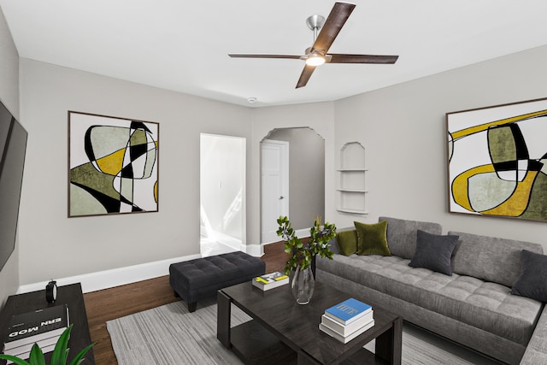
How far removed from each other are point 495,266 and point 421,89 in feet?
7.21

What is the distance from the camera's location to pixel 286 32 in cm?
243

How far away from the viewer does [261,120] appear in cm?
497

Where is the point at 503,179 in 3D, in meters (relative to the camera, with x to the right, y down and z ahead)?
(2.37, -0.04, 2.86)

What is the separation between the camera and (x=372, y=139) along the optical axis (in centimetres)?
412

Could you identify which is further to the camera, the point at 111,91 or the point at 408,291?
the point at 111,91

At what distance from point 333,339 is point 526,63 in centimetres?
322

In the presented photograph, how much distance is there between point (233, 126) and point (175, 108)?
1.03m

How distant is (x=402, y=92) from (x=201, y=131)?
298cm

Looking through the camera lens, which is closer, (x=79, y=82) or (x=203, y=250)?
(x=79, y=82)

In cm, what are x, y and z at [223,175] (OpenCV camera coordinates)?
(-104, -14, 576)

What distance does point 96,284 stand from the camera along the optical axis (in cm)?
343

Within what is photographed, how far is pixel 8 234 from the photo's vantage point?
1676 millimetres

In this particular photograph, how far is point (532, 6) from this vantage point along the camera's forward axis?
2.09m

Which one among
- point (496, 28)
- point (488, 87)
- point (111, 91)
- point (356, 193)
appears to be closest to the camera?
point (496, 28)

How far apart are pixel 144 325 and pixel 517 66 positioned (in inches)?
175

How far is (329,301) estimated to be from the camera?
6.91 feet

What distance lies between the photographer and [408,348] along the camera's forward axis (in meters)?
2.24

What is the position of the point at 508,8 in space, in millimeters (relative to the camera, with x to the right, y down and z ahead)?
(1778, -1321, 2105)

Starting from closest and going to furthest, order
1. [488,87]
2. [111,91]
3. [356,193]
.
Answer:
[488,87] < [111,91] < [356,193]

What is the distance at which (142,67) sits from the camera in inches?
127

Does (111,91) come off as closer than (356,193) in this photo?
Yes

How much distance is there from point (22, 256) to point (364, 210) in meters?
4.30
